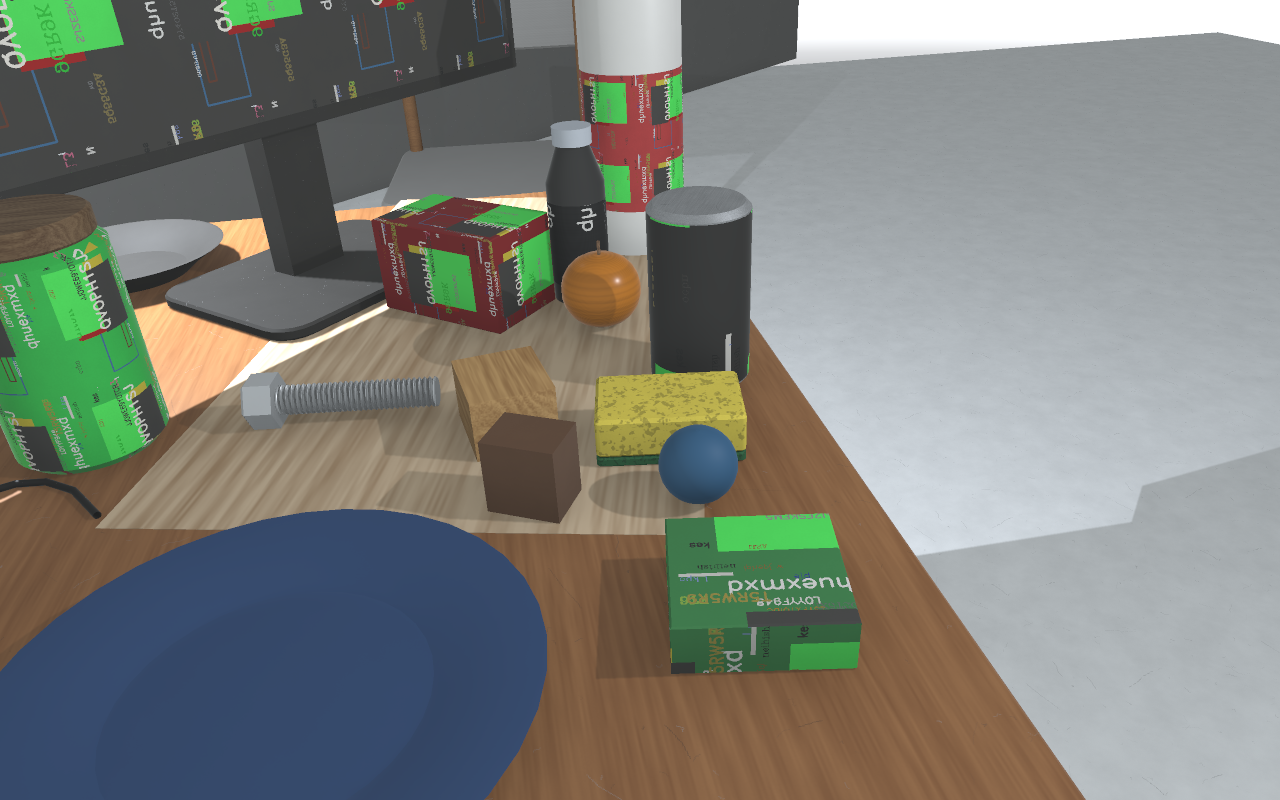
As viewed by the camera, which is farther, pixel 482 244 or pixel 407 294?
pixel 407 294

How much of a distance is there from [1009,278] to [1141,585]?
1.226 meters

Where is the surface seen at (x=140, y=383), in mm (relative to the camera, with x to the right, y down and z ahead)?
(-302, -10, 561)

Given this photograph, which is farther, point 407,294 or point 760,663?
point 407,294

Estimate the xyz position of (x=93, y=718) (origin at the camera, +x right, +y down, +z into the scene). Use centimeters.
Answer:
(-22.5, 13.1, 38.3)

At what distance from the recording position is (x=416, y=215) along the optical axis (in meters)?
0.719

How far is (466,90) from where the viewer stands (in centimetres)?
357.1

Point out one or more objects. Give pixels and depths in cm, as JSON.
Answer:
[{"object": "sponge", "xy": [663, 410], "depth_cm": 53.1}, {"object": "can", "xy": [699, 280], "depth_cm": 56.3}]

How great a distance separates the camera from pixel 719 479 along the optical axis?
48.1 cm

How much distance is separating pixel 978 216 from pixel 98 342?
2785mm

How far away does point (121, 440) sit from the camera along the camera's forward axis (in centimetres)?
55.5

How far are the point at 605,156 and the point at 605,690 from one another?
52.1 cm

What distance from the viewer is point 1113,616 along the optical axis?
1367mm

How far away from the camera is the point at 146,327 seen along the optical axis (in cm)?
73.7

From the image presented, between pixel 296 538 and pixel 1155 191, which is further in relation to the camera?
pixel 1155 191

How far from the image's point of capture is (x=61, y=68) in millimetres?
591

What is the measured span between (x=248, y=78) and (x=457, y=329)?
0.806 feet

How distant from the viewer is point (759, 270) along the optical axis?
8.469 feet
